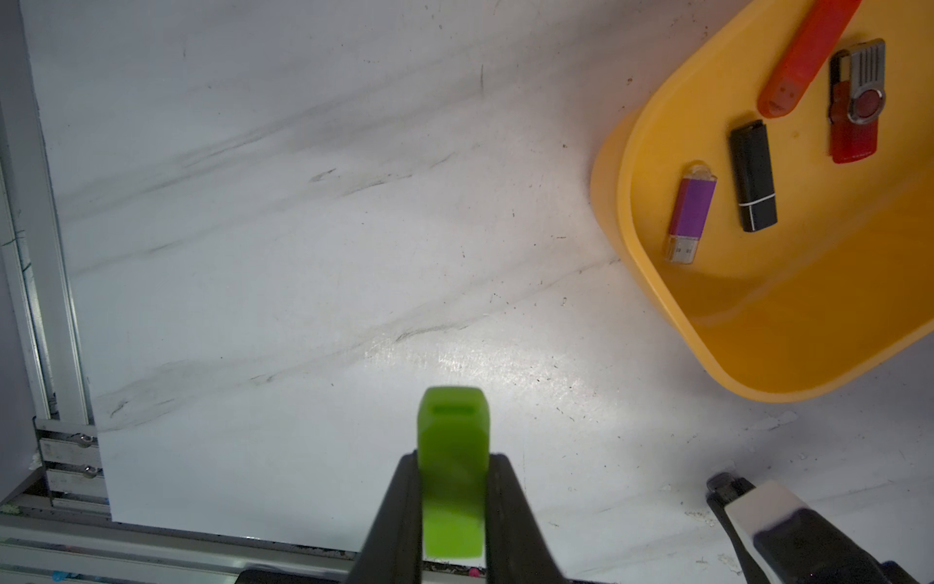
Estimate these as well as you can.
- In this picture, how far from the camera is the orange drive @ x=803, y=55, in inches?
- Roughly 6.7 inches.
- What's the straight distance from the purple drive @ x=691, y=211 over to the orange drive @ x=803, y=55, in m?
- About 0.087 meters.
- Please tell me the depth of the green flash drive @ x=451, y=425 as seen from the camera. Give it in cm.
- The camera is 8.1 centimeters from the green flash drive @ x=451, y=425.
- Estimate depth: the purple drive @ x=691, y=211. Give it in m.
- Roughly 0.190 meters from the viewpoint.
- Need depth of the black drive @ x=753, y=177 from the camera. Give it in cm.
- 18.5 centimeters from the camera.
